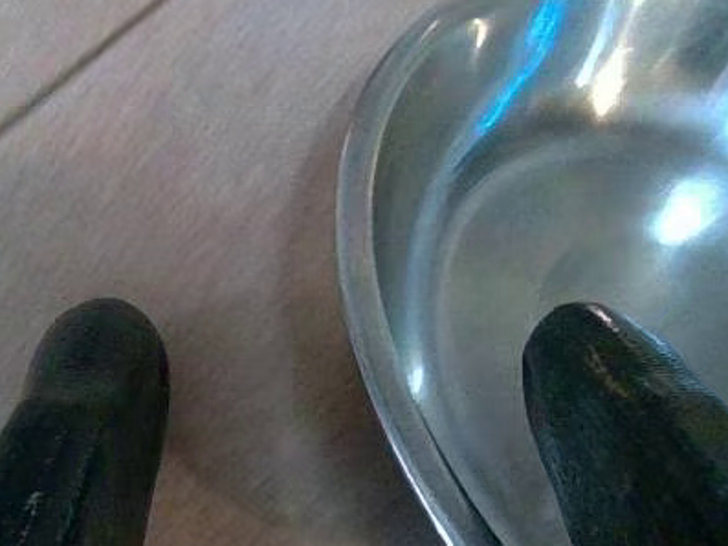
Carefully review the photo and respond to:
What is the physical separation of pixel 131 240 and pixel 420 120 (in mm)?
56

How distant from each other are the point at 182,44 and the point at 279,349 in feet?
0.226

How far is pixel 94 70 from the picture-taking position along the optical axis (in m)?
0.138

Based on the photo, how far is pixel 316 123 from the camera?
15.2 centimetres

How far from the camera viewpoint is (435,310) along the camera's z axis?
132mm

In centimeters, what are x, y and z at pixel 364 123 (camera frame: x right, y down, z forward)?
(0.0, -2.4, 12.2)

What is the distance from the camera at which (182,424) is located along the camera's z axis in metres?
0.112

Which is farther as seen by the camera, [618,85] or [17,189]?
[618,85]

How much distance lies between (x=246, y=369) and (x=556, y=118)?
8.8cm

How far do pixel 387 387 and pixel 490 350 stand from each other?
0.137 ft

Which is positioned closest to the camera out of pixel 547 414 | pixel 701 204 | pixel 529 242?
pixel 547 414

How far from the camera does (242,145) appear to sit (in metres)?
0.143

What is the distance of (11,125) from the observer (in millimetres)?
126

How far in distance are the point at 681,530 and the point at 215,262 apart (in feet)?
0.282

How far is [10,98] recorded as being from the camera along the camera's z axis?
0.128 metres

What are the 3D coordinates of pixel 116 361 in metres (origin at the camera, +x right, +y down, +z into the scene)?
(-0.031, 0.011, 0.090)

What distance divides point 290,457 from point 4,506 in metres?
0.060

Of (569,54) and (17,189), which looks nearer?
(17,189)

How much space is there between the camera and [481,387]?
12.6 cm

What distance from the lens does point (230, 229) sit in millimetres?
133

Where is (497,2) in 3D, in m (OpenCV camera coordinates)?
(0.025, -0.052, 0.146)

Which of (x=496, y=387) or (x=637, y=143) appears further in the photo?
(x=637, y=143)

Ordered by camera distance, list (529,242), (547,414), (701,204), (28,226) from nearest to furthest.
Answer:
1. (547,414)
2. (28,226)
3. (529,242)
4. (701,204)
